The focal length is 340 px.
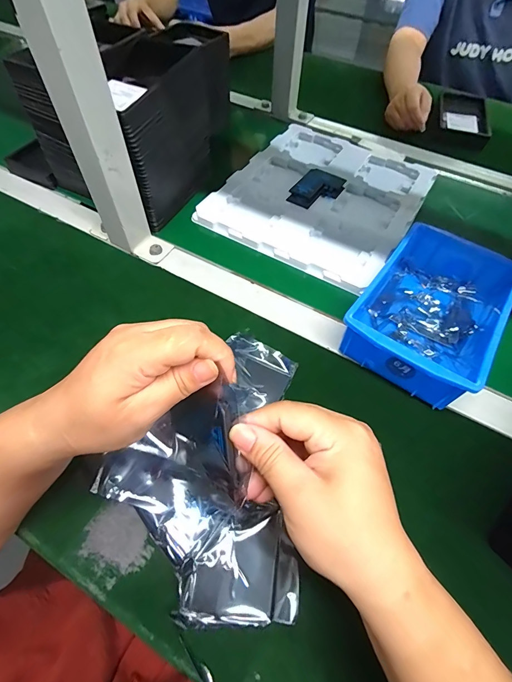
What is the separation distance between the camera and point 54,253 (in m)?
0.452

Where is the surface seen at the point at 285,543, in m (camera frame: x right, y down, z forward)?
(0.023, 0.162, 0.271)

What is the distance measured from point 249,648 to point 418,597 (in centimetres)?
15.5

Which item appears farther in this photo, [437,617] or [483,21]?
[483,21]

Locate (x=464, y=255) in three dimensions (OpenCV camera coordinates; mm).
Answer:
(255, -104, 416)

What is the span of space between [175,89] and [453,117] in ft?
1.917

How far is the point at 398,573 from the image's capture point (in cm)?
15.6

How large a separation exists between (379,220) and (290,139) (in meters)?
0.254

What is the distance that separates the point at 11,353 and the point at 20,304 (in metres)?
0.067

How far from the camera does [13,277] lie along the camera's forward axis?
0.431 metres

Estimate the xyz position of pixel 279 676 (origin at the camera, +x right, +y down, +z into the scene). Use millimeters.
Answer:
(16, 232, 235)

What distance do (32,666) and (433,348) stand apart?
421 millimetres

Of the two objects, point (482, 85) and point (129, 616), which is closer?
point (129, 616)

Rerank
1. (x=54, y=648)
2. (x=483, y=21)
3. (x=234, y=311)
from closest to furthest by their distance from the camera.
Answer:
(x=54, y=648)
(x=234, y=311)
(x=483, y=21)

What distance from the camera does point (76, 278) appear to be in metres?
0.436

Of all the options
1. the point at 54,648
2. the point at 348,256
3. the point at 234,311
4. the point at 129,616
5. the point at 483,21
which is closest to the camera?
the point at 54,648

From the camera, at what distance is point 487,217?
538 mm

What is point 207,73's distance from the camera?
1.683 ft

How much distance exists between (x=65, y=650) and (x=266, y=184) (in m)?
0.581

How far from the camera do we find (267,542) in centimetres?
27.2

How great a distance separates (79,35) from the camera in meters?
0.282

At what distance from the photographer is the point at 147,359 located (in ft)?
0.593

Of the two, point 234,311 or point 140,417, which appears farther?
point 234,311
